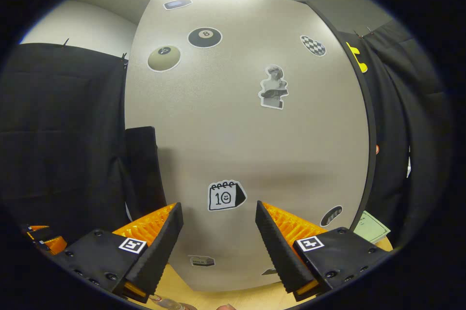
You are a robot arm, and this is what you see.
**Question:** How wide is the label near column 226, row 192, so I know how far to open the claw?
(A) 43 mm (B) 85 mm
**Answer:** A

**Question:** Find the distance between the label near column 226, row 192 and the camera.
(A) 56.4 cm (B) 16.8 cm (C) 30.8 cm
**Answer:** B

